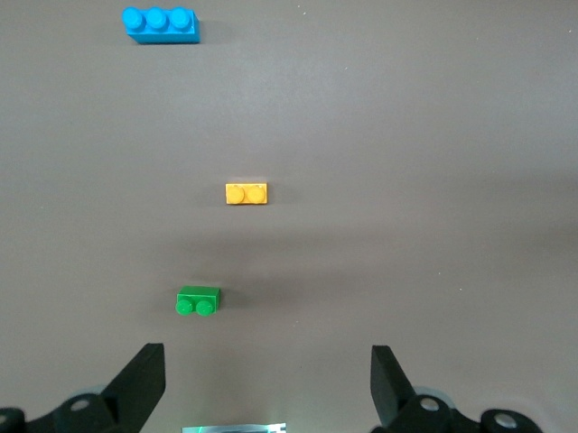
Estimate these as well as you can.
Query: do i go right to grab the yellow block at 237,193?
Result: no
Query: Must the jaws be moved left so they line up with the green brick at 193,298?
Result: yes
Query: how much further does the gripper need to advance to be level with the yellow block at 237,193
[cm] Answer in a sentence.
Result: The forward offset of the yellow block at 237,193 from the gripper's fingertips along the gripper's pointing direction is 37.3 cm.
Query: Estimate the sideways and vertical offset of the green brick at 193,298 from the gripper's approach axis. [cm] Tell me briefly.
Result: Move 14.9 cm left and 9.9 cm down.
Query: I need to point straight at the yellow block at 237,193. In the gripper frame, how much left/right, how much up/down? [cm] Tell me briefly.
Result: Move the gripper 7.2 cm left and 7.1 cm up.
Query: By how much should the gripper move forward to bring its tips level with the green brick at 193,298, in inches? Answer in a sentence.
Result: Ignoring sideways offset, the green brick at 193,298 is ahead of the fingertips along the gripper's pointing direction by 15.5 in.
